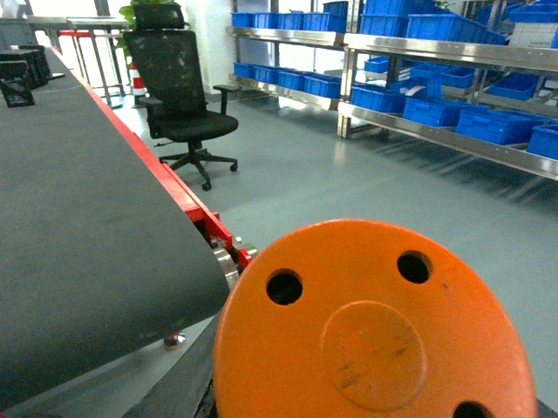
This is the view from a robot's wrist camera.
Operator: Next, the distance between the round orange cap at 375,339 and the spot at pixel 130,134. [mm] Number only.
Robot: 989
Operator: How much further from the camera does the spot at pixel 101,167 appear to be than the spot at pixel 78,215 in mm? Number only.
Robot: 176
Operator: Taking depth into account, what's the distance between the spot at pixel 257,353 and the spot at pixel 21,167 in mm? Number only.
Robot: 872
Operator: Give the depth of the spot at pixel 21,167 relative to the camera. [mm] Number only.
Robot: 734
Operator: How far apart, point to point, are the spot at pixel 391,390 and the spot at pixel 78,215 in mm? Number only.
Robot: 612
Operator: Which is the more distant of the spot at pixel 130,134 and the spot at pixel 257,353?
Robot: spot at pixel 130,134
Operator: Seen from the camera, which is farther off, the spot at pixel 57,249 or the round orange cap at 375,339?
Robot: spot at pixel 57,249
